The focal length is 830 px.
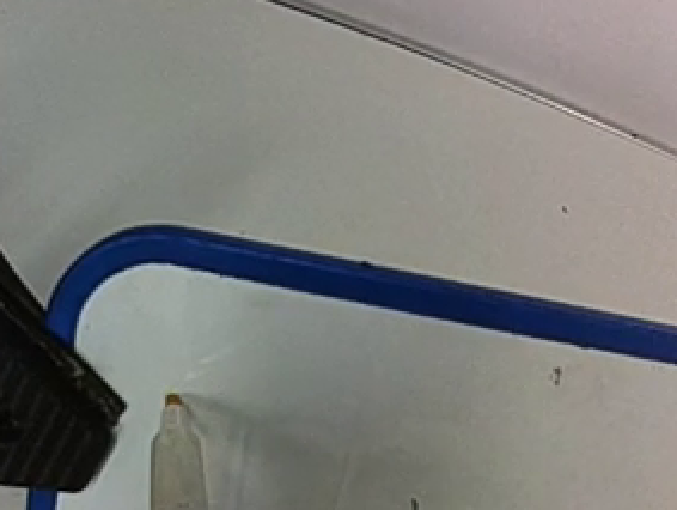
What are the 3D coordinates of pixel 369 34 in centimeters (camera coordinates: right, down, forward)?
(2.6, -16.1, 59.5)

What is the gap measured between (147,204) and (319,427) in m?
0.29

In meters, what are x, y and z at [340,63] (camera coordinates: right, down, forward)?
(0.003, -0.125, 0.531)

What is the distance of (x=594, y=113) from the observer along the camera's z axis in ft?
1.92

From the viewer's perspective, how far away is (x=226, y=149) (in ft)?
1.48

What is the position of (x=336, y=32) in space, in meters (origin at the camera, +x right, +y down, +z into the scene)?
(0.001, -0.153, 0.556)

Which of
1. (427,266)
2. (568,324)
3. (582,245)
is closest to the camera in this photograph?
(568,324)

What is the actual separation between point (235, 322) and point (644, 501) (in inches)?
3.29

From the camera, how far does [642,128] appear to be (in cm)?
57.6

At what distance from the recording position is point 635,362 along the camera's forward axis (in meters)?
0.14

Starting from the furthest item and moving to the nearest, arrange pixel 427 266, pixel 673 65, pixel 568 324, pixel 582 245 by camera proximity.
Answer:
pixel 673 65, pixel 582 245, pixel 427 266, pixel 568 324

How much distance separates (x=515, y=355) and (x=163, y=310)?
0.199 ft

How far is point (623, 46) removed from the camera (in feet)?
1.78

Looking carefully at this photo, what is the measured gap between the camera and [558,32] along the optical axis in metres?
0.56

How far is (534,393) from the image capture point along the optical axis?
141 mm

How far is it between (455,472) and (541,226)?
33.1cm

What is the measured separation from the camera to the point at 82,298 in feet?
0.44

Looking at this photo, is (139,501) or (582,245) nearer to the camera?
(139,501)

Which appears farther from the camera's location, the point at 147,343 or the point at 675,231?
the point at 675,231

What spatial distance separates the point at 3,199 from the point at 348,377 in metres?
0.31

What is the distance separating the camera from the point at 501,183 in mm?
475

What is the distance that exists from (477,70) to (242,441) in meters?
0.50

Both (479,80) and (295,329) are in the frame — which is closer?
(295,329)
